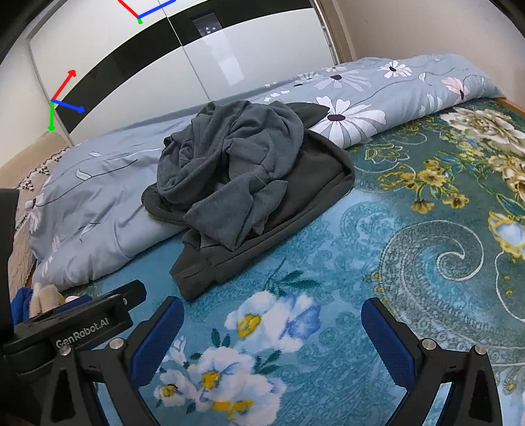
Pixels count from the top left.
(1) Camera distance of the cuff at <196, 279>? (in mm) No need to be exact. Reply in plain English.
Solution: Roughly 254 millimeters.
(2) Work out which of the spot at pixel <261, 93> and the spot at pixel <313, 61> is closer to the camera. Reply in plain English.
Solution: I'd say the spot at pixel <261, 93>.
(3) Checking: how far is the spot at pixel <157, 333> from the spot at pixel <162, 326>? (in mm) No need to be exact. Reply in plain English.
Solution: Approximately 5 millimeters.
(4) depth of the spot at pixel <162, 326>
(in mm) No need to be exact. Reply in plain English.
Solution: Roughly 78 millimeters.
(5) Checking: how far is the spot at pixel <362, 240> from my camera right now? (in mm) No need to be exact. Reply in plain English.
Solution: Maybe 221 millimeters.
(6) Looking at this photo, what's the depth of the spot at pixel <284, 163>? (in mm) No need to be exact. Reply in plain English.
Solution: Close to 297 millimeters.
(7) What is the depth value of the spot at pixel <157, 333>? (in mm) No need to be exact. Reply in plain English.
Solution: 73 millimeters from the camera.
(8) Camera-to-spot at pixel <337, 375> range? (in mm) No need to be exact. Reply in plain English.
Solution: Its depth is about 132 millimeters.
